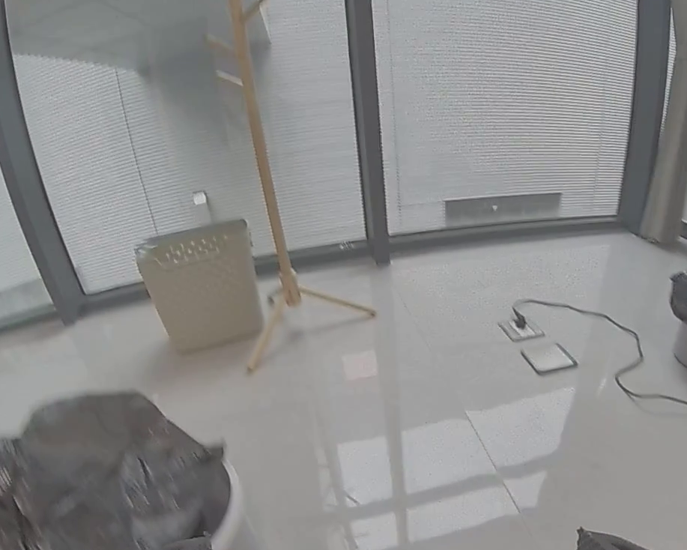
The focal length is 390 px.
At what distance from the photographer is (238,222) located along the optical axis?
1.352 m

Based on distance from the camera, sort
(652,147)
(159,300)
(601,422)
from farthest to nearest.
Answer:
(652,147)
(159,300)
(601,422)

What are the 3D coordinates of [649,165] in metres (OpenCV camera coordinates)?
(1.537, -0.636, 1.641)

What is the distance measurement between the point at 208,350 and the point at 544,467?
1072 millimetres

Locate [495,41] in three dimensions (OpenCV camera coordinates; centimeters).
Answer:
(62.7, -104.4, 153.0)

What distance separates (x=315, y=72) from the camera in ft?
5.041

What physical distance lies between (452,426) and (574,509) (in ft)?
1.084

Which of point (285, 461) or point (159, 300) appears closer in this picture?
point (285, 461)

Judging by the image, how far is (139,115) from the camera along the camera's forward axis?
150.6 cm

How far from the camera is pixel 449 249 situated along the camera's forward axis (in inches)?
69.96

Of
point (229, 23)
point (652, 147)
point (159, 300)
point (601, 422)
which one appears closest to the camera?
point (601, 422)

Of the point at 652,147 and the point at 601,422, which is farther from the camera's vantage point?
the point at 652,147

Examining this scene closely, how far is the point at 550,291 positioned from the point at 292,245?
1.124 m

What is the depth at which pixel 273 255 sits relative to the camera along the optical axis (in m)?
1.793

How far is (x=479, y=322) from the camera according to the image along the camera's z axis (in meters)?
1.204

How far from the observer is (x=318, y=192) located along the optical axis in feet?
5.675

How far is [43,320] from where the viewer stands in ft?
5.560

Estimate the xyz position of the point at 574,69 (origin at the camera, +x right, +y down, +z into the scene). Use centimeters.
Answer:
(105.7, -103.1, 159.6)

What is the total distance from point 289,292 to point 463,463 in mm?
768

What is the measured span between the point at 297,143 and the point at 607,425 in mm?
1505

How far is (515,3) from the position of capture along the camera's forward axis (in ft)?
4.818

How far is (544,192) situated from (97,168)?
2.081m
